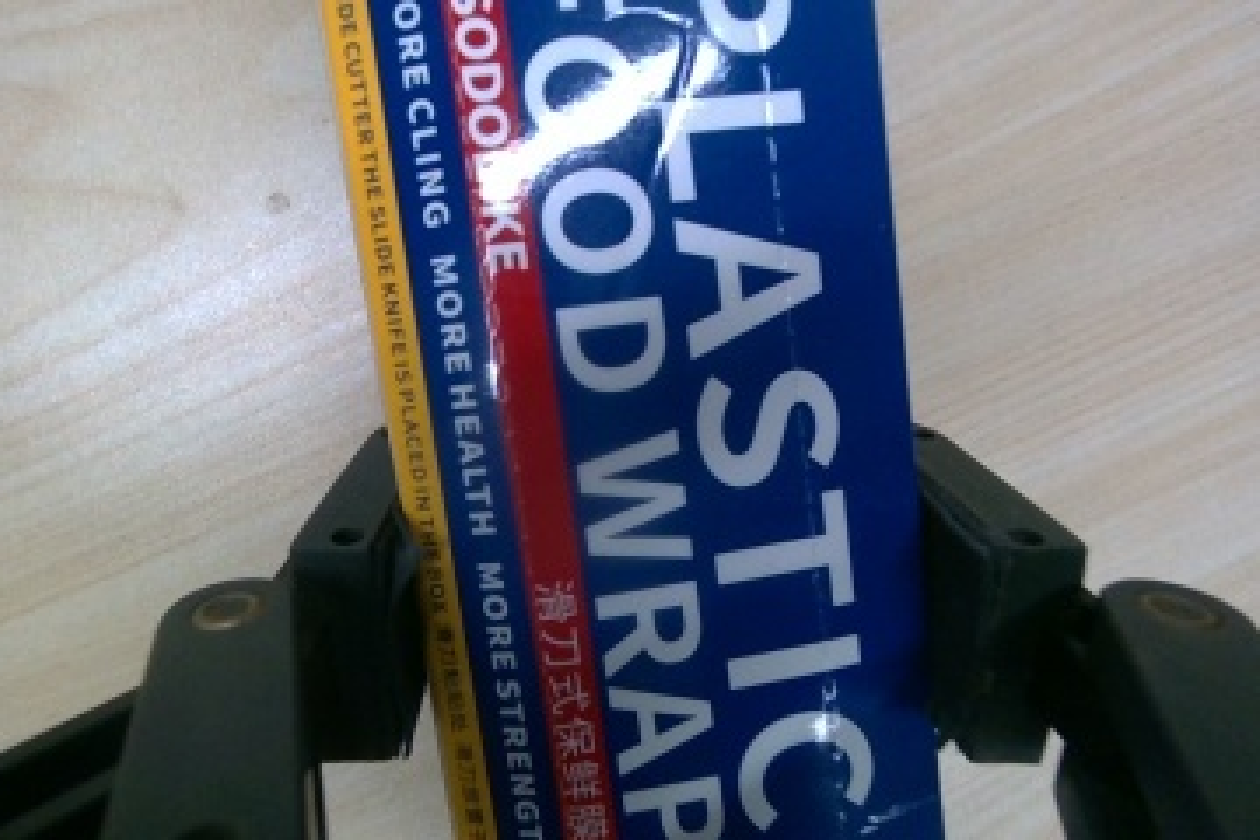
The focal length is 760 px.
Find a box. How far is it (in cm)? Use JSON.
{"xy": [617, 155], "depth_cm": 5.9}
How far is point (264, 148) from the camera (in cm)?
11.5
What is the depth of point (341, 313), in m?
0.119
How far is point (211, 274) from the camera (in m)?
0.116
